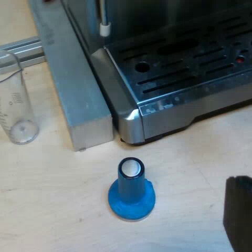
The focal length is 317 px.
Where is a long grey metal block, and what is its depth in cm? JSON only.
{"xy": [73, 89], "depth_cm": 39.1}
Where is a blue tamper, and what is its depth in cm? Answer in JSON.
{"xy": [131, 191], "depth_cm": 30.7}
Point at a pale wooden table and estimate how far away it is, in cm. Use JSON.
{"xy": [47, 183], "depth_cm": 37.2}
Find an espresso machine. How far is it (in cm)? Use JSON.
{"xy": [136, 112], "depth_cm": 35.3}
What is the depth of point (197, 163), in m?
0.367
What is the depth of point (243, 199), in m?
0.106
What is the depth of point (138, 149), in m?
0.387
